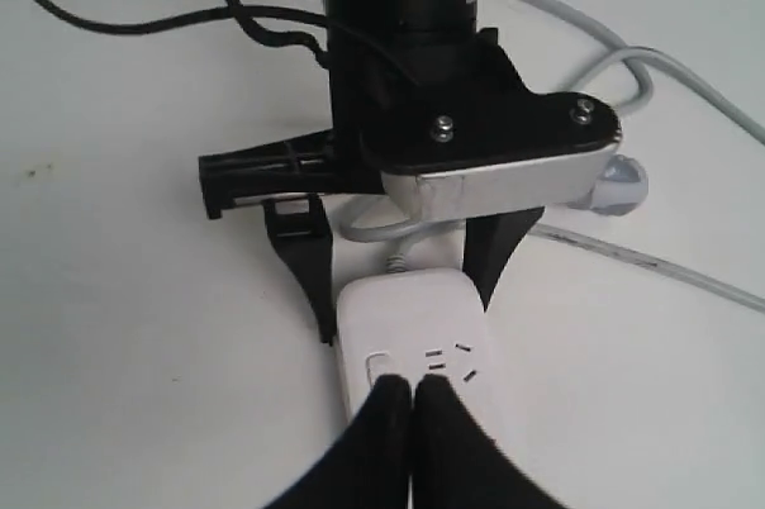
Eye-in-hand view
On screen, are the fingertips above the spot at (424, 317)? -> no
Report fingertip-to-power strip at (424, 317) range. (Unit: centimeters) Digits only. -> 18.3
